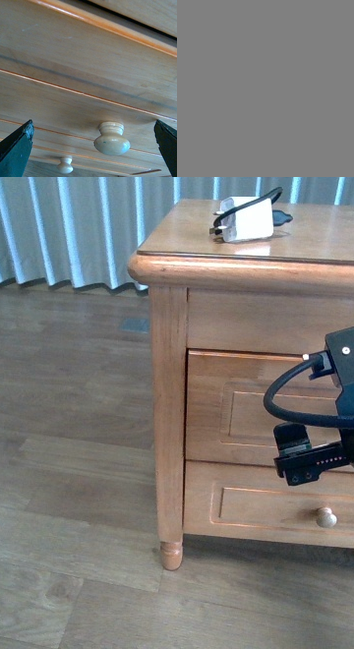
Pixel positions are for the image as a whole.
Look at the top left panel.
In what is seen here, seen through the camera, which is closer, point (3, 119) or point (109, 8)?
point (109, 8)

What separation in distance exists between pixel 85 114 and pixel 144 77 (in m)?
0.048

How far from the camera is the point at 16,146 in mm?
74

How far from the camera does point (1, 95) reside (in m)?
0.089

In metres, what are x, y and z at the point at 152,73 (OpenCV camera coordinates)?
(0.028, -0.007, 0.067)

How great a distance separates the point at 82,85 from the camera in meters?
0.076

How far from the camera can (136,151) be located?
158 mm

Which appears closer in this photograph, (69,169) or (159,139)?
(159,139)

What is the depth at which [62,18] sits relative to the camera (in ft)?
0.168

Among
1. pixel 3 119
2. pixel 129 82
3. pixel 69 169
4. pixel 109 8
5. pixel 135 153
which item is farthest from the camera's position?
pixel 69 169

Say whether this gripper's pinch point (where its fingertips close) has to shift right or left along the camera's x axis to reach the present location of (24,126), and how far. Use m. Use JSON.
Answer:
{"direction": "left", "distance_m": 0.039}

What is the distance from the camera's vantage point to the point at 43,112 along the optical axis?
0.339ft

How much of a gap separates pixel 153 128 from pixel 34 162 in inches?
14.11

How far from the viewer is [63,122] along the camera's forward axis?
0.115 metres

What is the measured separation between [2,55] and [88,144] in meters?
0.123

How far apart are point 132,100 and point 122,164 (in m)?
0.169

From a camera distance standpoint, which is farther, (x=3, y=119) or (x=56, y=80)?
(x=3, y=119)

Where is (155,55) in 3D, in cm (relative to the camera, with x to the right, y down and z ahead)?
(2.7, -1.3, 6.1)

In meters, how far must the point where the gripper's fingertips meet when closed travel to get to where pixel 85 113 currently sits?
0.008

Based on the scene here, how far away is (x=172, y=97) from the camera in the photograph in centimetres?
8.2

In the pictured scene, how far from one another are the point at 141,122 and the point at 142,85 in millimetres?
43

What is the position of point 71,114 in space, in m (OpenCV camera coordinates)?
(-0.012, 0.018, 0.102)

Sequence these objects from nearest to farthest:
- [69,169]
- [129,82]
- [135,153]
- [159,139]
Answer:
1. [129,82]
2. [159,139]
3. [135,153]
4. [69,169]

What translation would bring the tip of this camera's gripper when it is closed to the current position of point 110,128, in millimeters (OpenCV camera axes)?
(14, 5, 5)

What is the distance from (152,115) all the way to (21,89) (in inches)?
3.33

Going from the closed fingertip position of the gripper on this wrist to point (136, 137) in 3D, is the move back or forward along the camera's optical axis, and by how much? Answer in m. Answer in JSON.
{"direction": "forward", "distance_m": 0.027}

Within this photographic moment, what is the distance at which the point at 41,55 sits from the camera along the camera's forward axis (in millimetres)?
63
